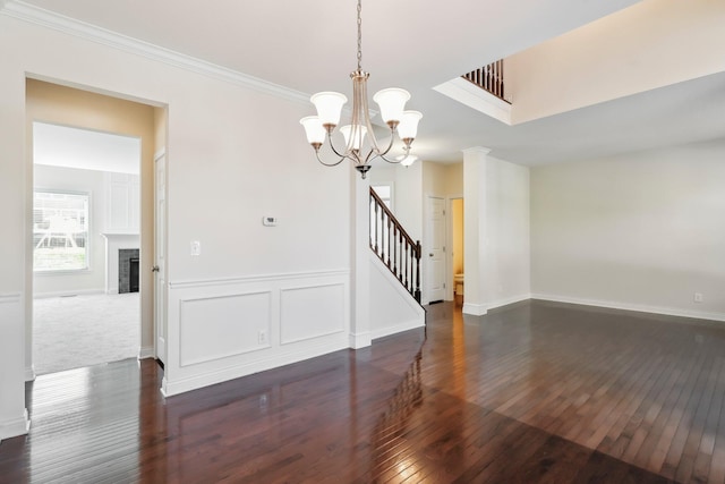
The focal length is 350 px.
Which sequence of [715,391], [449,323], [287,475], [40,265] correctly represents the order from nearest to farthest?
1. [287,475]
2. [715,391]
3. [449,323]
4. [40,265]

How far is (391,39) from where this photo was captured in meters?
2.65

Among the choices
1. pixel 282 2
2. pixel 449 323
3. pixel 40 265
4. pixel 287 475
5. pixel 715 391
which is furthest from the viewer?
pixel 40 265

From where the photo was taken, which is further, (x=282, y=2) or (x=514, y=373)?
(x=514, y=373)

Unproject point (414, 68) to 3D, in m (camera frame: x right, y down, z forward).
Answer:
(0.45, -1.53, 3.09)

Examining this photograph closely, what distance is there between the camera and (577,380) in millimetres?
3188

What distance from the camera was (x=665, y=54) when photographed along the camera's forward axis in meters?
3.35

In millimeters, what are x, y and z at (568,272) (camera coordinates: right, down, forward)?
(4070, 605, 6930)

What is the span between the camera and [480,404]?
2.74m

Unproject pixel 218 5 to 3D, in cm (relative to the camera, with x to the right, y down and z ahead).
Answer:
(-94, -154, 228)

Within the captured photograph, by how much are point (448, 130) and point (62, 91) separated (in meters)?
4.29

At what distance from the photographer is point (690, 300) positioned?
222 inches

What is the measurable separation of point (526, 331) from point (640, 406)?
2.14m

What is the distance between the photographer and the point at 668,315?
5.75m

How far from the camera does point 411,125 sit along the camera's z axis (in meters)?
2.23

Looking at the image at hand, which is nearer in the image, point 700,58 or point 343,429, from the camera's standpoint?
point 343,429

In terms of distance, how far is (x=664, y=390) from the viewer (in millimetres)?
2980

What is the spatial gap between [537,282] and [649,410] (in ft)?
16.4

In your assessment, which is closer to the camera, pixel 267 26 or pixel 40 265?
pixel 267 26

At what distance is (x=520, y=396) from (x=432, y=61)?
2.88 meters

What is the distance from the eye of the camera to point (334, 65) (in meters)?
3.06

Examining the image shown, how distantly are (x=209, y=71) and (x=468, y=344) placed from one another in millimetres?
4007

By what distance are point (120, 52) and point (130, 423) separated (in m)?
2.75
